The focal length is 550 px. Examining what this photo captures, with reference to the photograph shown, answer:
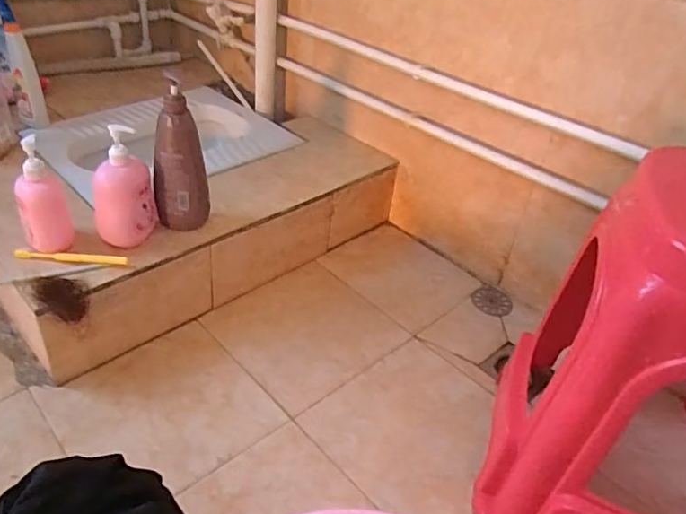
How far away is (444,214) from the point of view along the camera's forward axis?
3.857 feet

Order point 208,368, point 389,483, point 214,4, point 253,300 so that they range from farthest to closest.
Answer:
1. point 214,4
2. point 253,300
3. point 208,368
4. point 389,483

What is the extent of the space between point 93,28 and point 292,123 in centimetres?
61.6

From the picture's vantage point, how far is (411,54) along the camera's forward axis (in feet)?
3.51

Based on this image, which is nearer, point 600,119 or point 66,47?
point 600,119

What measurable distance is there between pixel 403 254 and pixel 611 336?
621 mm

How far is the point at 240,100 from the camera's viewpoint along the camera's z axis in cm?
136.3

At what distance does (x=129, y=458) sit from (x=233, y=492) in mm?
153

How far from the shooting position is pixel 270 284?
1077 mm

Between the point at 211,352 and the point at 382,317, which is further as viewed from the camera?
the point at 382,317

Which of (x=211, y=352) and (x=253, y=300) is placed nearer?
(x=211, y=352)

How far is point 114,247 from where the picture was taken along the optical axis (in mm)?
838

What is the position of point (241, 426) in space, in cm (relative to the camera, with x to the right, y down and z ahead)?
(-15.5, 25.7, 81.7)

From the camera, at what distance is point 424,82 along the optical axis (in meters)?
1.04

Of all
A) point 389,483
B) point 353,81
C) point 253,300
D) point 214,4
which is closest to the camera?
point 389,483

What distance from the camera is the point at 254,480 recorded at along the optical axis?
75.6cm

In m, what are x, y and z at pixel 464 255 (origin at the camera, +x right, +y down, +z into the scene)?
(0.251, -0.004, 1.174)

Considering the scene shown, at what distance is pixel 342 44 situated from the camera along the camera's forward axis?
1155 millimetres

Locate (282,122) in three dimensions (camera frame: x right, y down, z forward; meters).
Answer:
(-0.147, -0.324, 1.310)

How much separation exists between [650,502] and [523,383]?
0.872 ft

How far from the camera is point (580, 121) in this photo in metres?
0.91

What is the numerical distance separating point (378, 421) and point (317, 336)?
193 millimetres

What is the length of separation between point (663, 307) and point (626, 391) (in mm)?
100
